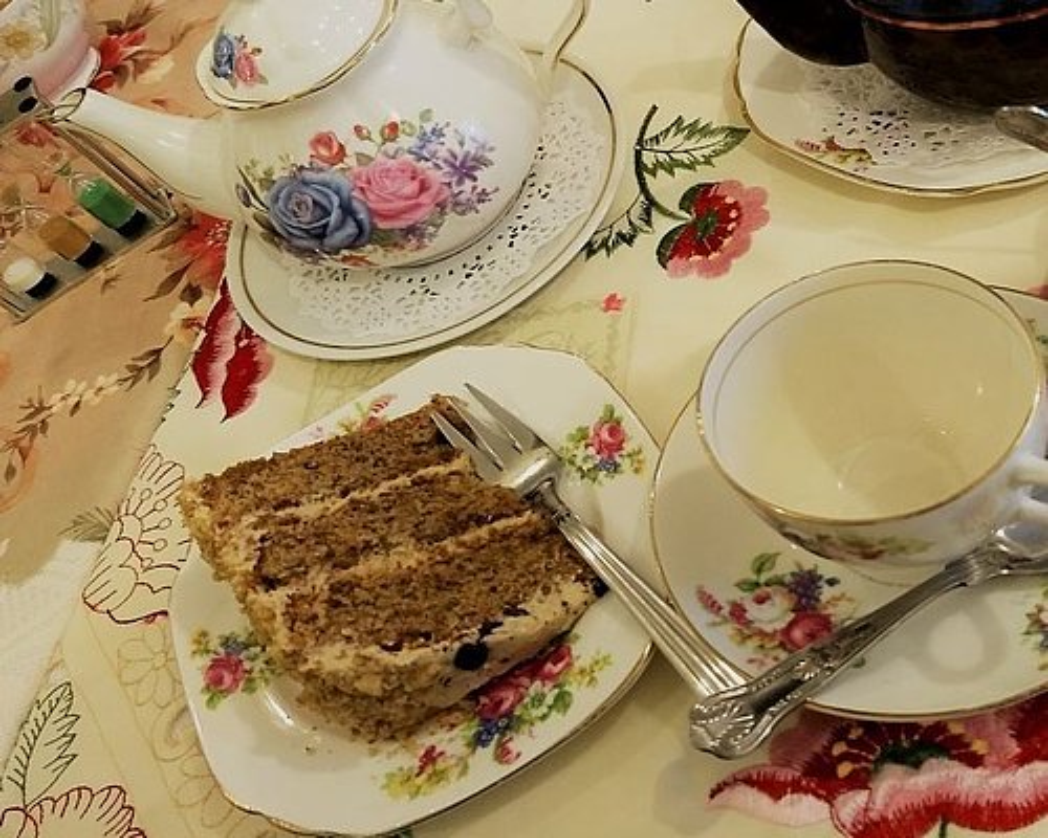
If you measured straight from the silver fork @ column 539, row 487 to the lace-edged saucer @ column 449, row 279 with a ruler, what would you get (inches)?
Straight line: 5.0 inches.
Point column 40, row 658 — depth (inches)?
Depth: 30.2 inches.
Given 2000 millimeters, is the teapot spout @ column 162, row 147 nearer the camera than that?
Yes.
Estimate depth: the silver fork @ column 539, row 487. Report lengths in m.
It's 0.697 meters away.
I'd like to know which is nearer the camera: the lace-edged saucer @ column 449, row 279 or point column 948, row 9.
The nearer one is point column 948, row 9.
